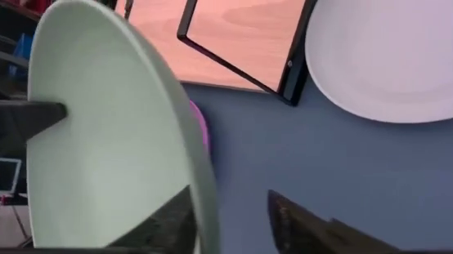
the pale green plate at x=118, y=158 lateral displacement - Left by 0.065m.
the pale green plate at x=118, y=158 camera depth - 0.167m.
